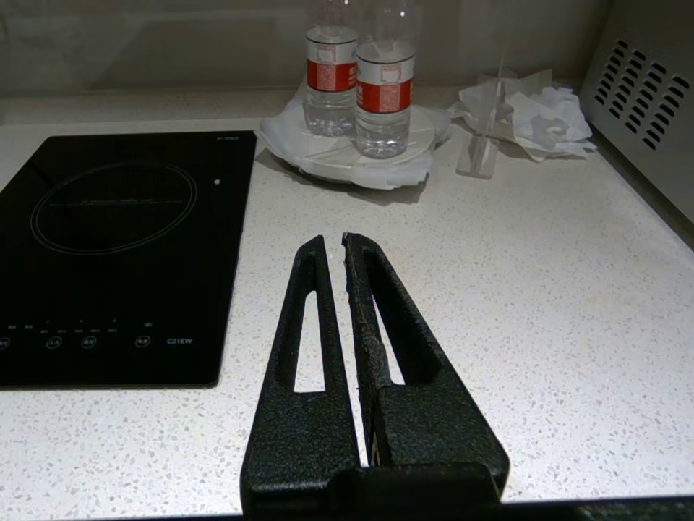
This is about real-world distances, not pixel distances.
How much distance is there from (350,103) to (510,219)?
239mm

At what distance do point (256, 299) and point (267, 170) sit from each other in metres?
0.225

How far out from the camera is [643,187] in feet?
1.966

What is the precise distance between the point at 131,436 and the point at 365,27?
492 mm

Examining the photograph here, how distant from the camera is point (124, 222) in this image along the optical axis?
500 millimetres

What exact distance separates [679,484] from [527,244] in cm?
24.6

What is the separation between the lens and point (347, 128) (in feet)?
2.007

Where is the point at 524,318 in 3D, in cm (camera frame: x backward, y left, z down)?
(-43.1, -15.6, 5.1)

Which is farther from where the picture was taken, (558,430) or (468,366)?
(468,366)

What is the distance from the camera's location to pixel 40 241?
47.1 cm

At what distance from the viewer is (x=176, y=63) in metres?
0.661

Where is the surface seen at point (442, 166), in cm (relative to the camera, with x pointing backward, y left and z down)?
(-61.6, -12.0, -12.2)

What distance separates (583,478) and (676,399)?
11.4cm

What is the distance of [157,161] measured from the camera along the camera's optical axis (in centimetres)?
59.9

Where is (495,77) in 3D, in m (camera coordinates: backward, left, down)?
(-0.705, -0.215, -0.268)

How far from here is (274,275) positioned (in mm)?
453

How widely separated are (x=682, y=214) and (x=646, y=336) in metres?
0.221

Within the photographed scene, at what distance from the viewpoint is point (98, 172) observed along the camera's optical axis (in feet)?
1.885

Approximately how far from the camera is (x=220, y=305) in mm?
416

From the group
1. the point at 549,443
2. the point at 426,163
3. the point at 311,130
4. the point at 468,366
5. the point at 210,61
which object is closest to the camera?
the point at 549,443

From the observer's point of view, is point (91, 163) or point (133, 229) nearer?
point (133, 229)

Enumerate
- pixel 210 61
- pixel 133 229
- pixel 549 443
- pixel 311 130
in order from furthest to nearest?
pixel 210 61
pixel 311 130
pixel 133 229
pixel 549 443

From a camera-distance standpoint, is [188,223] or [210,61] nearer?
[188,223]
